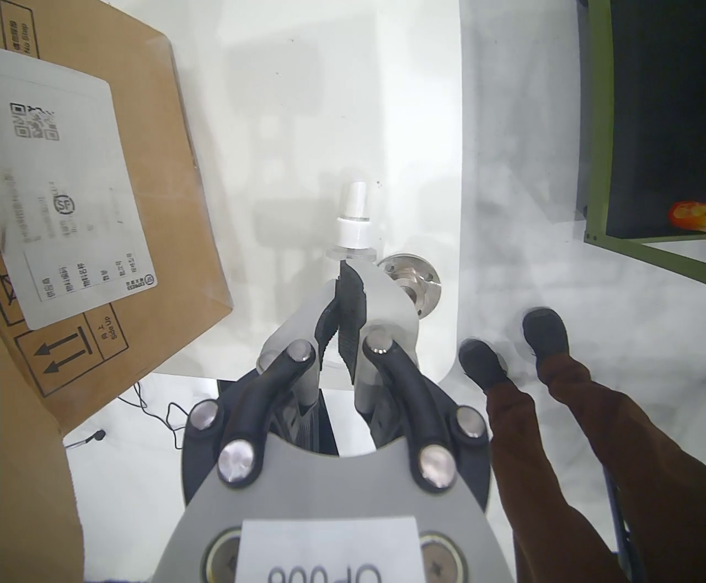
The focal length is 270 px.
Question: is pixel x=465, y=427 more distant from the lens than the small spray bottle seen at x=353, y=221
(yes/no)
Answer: no

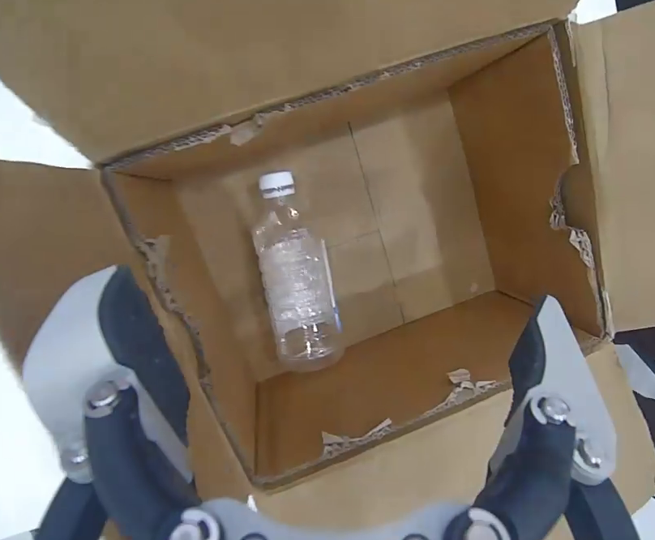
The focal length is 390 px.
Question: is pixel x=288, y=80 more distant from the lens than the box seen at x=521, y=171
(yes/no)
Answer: no

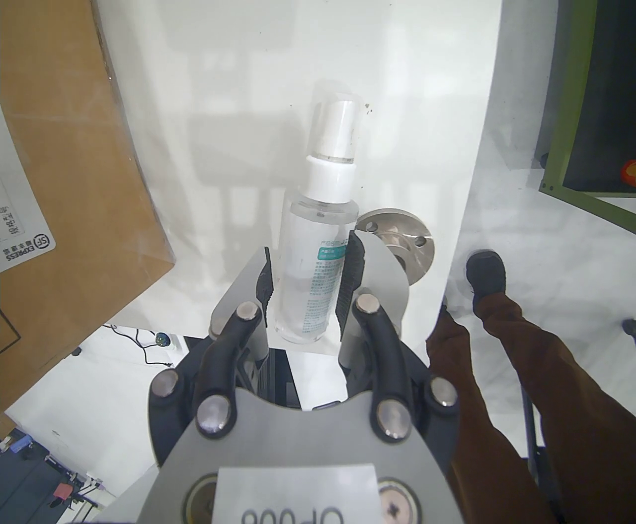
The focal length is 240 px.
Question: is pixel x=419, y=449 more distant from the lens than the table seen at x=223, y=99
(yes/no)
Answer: no

